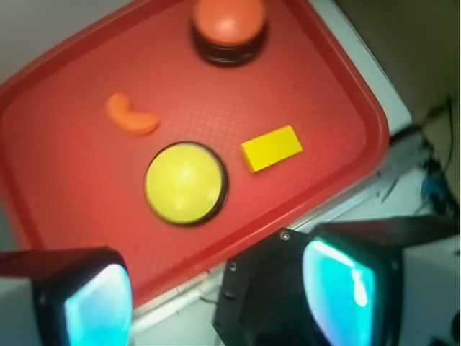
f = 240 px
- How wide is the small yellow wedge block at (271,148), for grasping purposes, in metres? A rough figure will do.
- about 0.03 m
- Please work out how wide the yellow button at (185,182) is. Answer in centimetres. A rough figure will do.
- about 8 cm
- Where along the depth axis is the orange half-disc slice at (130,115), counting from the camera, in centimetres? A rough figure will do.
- about 26 cm
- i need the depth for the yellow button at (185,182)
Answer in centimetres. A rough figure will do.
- about 23 cm
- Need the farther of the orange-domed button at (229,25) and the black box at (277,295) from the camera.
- the orange-domed button
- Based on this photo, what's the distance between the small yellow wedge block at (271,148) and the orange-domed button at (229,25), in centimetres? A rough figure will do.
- about 13 cm
